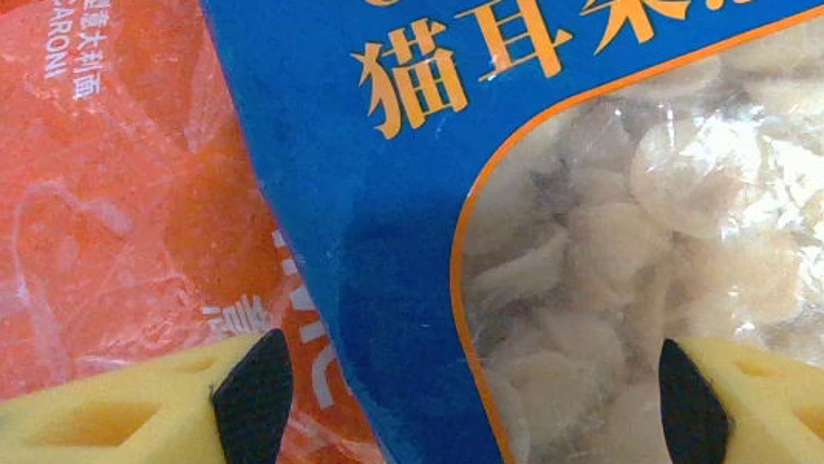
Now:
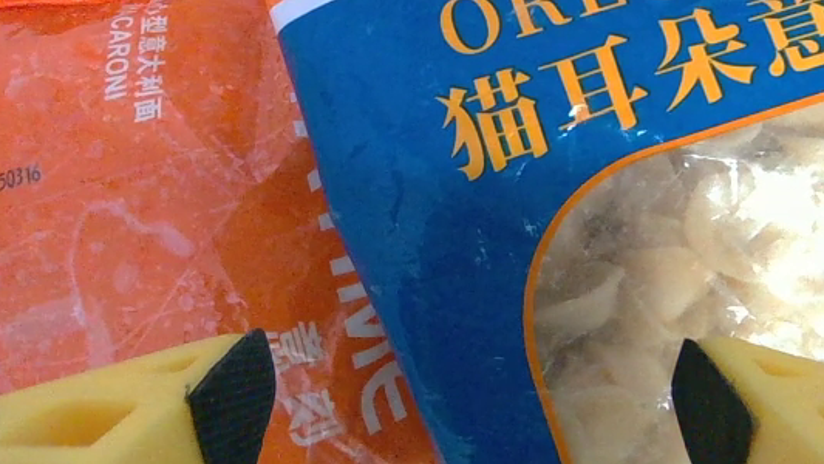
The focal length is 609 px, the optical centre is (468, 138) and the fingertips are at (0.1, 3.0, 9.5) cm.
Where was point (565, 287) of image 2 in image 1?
[495, 249]
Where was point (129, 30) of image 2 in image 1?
[71, 6]
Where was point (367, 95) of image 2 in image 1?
[282, 55]
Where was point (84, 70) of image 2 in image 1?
[25, 49]
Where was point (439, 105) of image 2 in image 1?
[355, 62]
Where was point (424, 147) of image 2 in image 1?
[340, 107]
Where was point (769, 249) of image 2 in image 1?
[714, 200]
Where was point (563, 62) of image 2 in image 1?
[481, 8]
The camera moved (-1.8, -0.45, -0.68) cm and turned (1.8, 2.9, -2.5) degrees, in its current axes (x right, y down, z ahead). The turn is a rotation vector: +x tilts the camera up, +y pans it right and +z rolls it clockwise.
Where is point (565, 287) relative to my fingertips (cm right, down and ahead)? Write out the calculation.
Same point in image 1: (495, 249)
Lens distortion: small
Corrected for the turn = (495, 249) rotated by (-1.8, -2.9, 2.5) degrees = (459, 269)
Parallax in x = 459 − 565 = -106 px
Pixels from centre = 459 − 468 = -9 px
Depth = (focal length × move right − pixels from centre × move ahead) ÷ parallax = (609 × (-1.8) − (-9) × (-0.68)) ÷ (-106) = (-1096.2 − 6.12) ÷ (-106) = -1102.32 ÷ (-106) = 10.4 cm
Right of the camera = (x − centre x) × depth ÷ focal length = (565 − 468) × 10.4 ÷ 609 = 1.7 cm
Down from the camera = (y − centre y) × depth ÷ focal length = (287 − 138) × 10.4 ÷ 609 = 2.5 cm
From the fingertips = (right, down, depth) − fingertips = (1.7, 2.5, 10.4) − (0.1, 3.0, 9.5) = (1.6, -0.5, 0.9) cm
Is that point where the fingertips would close? maybe
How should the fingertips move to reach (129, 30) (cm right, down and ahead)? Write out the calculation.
Same point in image 1: (71, 6)
Lens distortion: small
Corrected for the turn = (71, 6) rotated by (-1.8, -2.9, 2.5) degrees = (35, 3)
Parallax in x = 35 − 129 = -94 px
Pixels from centre = 35 − 468 = -433 px
Depth = (focal length × move right − pixels from centre × move ahead) ÷ parallax = (609 × (-1.8) − (-433) × (-0.68)) ÷ (-94) = (-1096.2 − 294.44) ÷ (-94) = -1390.64 ÷ (-94) = 14.8 cm
Right of the camera = (x − centre x) × depth ÷ focal length = (129 − 468) × 14.8 ÷ 609 = -8.2 cm
Down from the camera = (y − centre y) × depth ÷ focal length = (30 − 138) × 14.8 ÷ 609 = -2.6 cm
From the fingertips = (right, down, depth) − fingertips = (-8.2, -2.6, 14.8) − (0.1, 3.0, 9.5) = (-8.3, -5.6, 5.3) cm
Is that point where the fingertips would close? no
